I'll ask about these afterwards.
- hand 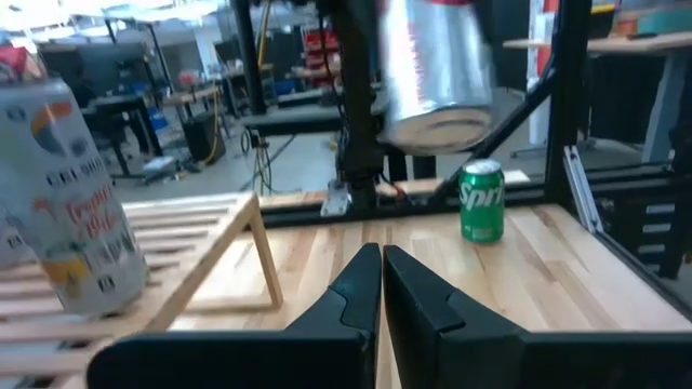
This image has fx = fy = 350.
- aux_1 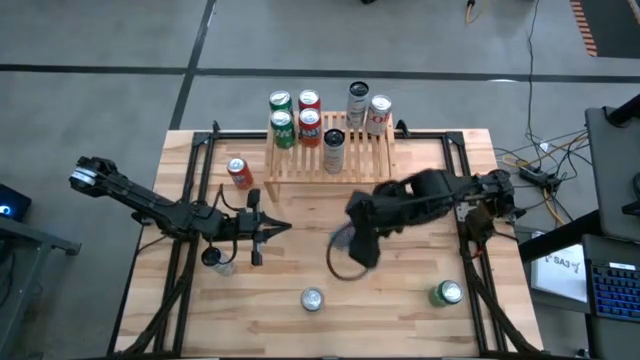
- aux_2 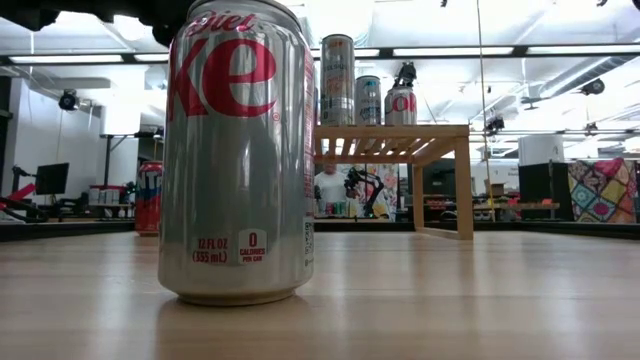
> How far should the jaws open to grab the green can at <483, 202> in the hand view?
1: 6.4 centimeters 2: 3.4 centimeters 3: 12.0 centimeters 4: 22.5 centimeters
1
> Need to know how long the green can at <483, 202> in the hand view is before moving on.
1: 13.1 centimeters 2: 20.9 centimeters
1
